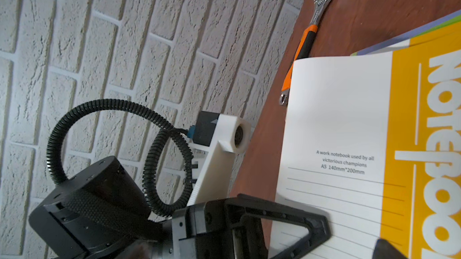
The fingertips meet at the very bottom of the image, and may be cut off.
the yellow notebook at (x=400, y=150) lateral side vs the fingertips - right
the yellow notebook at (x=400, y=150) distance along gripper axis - 7 cm
